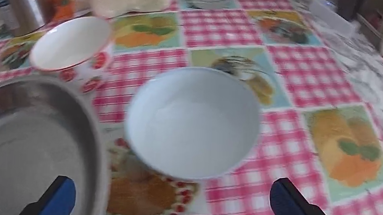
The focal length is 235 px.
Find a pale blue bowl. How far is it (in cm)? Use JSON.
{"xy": [192, 123], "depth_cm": 22.3}
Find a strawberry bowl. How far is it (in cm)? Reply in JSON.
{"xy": [70, 46], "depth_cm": 30.8}
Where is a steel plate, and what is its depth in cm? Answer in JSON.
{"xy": [13, 164], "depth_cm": 19.5}
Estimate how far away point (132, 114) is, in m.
0.198
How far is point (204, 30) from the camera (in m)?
0.355
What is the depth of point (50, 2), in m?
0.423
